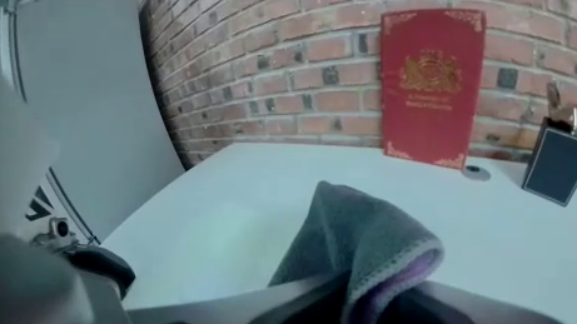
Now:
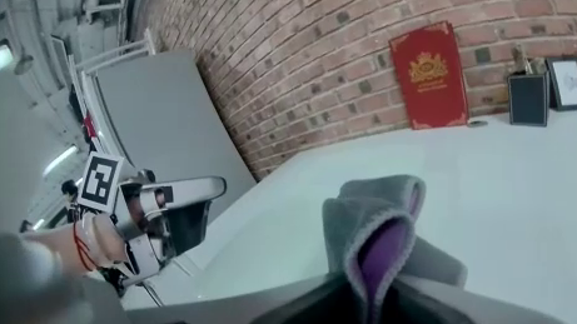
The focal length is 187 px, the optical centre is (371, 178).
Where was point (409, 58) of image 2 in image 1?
[407, 50]
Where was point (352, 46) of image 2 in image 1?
[325, 12]
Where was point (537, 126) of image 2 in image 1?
[557, 203]
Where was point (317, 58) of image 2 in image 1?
[273, 19]
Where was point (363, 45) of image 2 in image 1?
[342, 14]
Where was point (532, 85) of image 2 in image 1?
[574, 152]
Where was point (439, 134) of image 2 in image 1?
[424, 171]
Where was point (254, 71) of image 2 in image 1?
[195, 26]
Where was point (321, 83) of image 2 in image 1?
[271, 56]
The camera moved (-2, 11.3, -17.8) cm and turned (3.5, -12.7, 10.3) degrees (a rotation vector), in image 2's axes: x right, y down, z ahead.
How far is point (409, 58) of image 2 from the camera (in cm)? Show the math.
In image 1: (407, 50)
Lens distortion: too large to triangulate
Estimated depth ≈ 45.6 cm
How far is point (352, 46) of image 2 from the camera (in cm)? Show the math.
In image 1: (325, 12)
Lens distortion: too large to triangulate
Estimated depth ≈ 53.2 cm
